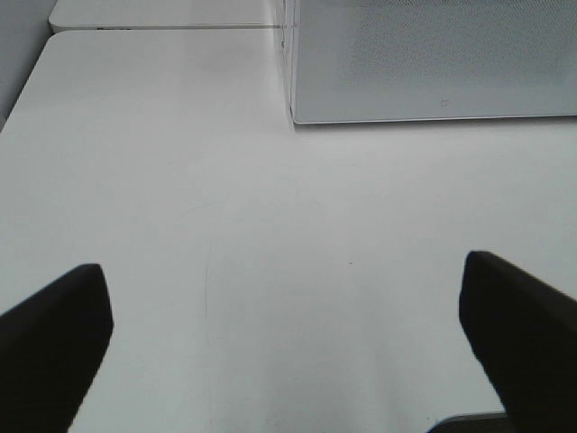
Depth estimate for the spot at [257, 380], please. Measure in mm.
351 millimetres
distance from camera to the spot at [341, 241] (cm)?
44.0 centimetres
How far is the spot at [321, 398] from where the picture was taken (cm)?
34.4 centimetres
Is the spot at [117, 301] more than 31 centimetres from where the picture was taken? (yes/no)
yes
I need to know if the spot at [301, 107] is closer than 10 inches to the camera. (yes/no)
no
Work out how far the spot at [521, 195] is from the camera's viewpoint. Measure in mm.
484 millimetres
